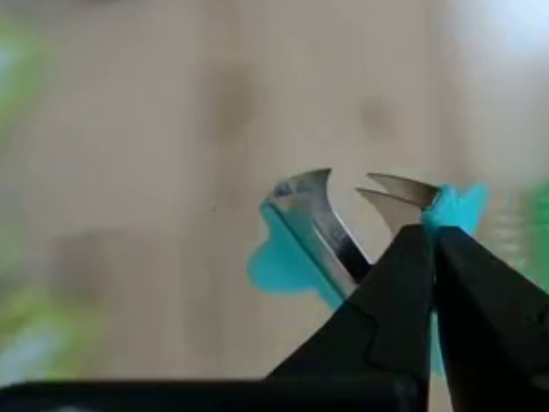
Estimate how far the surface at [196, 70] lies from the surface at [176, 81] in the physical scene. My estimate is 0.4 in.
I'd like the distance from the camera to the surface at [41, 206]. The surface at [41, 206] sits about 8.1 in away.
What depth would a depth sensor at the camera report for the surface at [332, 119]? Depth: 9.8 in.
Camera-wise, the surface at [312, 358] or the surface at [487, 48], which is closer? The surface at [312, 358] is closest.
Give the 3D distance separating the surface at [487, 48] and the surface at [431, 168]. About 3.1 in apart.
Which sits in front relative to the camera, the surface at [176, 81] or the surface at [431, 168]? The surface at [176, 81] is closest.
